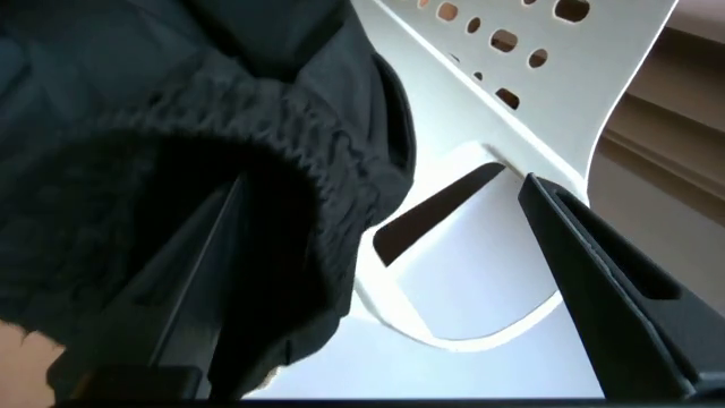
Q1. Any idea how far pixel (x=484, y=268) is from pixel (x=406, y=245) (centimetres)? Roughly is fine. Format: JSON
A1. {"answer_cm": 15}

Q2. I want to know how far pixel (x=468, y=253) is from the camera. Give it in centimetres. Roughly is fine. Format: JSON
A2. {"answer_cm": 64}

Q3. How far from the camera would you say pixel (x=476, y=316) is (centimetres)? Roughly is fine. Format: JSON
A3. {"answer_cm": 59}

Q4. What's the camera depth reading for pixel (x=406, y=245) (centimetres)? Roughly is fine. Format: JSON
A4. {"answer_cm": 69}

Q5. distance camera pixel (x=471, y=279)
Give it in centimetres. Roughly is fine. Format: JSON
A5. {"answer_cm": 61}

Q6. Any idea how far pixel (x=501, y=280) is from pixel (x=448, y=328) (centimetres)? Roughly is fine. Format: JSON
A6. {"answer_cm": 12}

